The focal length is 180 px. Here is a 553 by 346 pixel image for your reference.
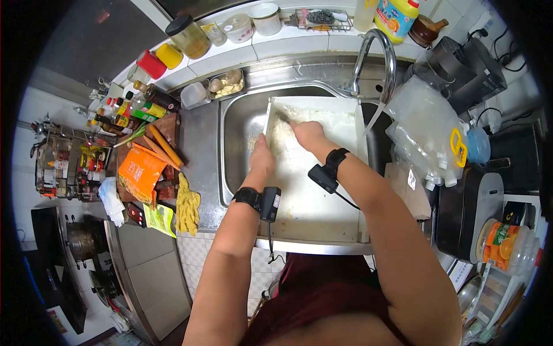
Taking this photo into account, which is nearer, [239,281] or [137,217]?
[239,281]

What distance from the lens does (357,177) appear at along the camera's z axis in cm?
35.3

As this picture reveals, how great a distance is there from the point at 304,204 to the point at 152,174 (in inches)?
22.26

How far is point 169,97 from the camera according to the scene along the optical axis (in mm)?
556

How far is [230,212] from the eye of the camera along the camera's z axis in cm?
33.3

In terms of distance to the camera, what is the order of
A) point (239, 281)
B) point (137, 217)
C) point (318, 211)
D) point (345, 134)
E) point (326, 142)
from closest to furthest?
point (239, 281) < point (326, 142) < point (318, 211) < point (345, 134) < point (137, 217)

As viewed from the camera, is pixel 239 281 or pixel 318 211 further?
pixel 318 211

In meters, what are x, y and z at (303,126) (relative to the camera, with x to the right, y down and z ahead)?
(0.055, -0.138, 0.468)

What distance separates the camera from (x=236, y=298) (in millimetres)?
215

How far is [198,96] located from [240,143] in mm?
271

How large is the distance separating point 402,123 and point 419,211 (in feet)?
1.01

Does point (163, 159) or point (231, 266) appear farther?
point (163, 159)

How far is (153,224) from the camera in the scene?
0.61 metres

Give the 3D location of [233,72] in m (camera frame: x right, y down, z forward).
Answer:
(-0.169, -0.353, 0.511)

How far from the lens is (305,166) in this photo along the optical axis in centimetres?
54.7

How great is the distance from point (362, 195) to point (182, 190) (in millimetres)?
573

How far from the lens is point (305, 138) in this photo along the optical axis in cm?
45.7

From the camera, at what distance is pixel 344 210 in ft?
1.59

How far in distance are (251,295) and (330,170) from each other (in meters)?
0.33

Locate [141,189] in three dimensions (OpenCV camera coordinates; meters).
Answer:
(-0.562, 0.046, 0.539)

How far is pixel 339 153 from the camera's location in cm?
37.4

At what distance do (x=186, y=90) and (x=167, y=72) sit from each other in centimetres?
14.1

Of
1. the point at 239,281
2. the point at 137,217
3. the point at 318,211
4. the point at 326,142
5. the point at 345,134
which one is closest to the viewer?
the point at 239,281
